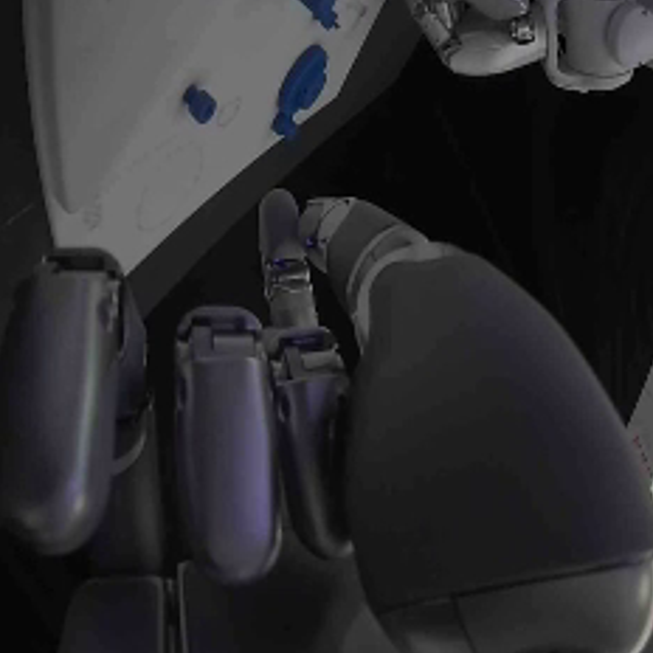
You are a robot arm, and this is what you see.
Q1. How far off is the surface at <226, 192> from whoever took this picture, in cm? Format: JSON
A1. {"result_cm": 37.2}

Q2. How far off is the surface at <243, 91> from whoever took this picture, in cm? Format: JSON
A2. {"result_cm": 25.5}

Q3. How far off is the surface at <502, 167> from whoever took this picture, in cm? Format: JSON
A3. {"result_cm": 76.8}

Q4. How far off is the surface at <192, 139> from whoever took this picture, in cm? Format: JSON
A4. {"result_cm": 23.7}

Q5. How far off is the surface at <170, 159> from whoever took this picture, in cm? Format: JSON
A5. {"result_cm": 22.8}

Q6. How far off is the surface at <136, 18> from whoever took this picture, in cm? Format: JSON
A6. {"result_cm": 11.5}

